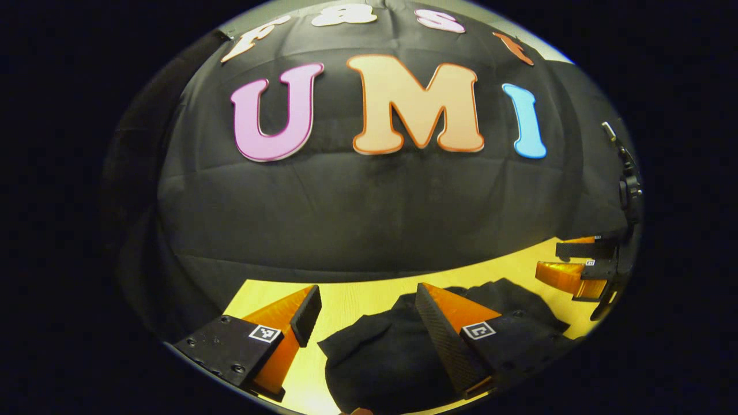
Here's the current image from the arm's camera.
Q1. Find the distance between point [330, 97] and the camera.
A1. ~33.8 cm.

Q2. Next: the tabletop at [369, 297] or point [230, 229], which is closer to the camera?
A2. The tabletop at [369, 297].

Q3. What's the range from the camera to point [496, 125]?
A3. ~35.8 cm.

Q4. how far away is point [391, 270] from the camera in this shot
A4. ~46.9 cm.

Q5. Quick check: how far is point [258, 98] from the tabletop at [369, 297]?
A5. ~61.8 cm.

Q6. How distant is point [230, 229] from point [391, 270]?
A6. ~47.7 cm.

Q7. Let me check the distance from point [300, 132] to point [496, 125].
A7. ~50.8 cm.

